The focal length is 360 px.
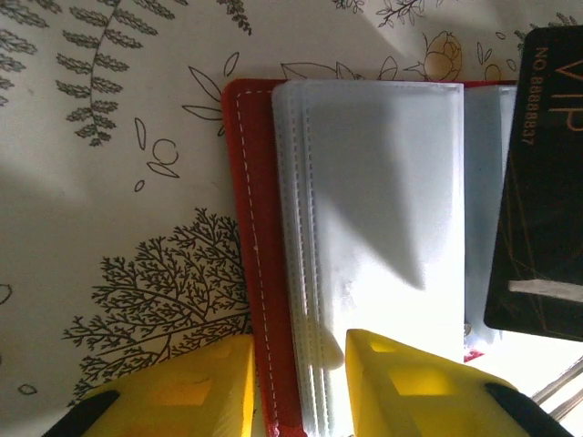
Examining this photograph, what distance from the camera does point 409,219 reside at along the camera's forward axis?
9.8cm

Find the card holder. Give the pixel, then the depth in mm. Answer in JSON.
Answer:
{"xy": [383, 209], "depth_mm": 94}

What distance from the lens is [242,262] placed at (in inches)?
3.70

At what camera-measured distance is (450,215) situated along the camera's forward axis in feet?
0.347

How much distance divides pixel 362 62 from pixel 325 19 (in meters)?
0.016

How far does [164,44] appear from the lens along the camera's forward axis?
81mm

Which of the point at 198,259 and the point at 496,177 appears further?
the point at 496,177

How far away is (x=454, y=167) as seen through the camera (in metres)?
0.104

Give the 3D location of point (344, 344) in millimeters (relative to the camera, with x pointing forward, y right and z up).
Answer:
(95, 13, -34)

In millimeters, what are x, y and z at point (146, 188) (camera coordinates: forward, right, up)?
(82, -34, 7)

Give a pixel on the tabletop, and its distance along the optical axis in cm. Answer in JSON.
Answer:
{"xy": [109, 228], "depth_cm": 7.9}

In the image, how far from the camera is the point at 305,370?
0.095 meters

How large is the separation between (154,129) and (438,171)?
76 mm

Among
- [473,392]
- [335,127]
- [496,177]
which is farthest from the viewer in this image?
[496,177]

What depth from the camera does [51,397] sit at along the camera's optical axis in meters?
0.077

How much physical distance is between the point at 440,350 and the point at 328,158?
0.074 meters

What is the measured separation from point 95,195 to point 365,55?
83 millimetres

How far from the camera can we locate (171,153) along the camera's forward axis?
8.4cm
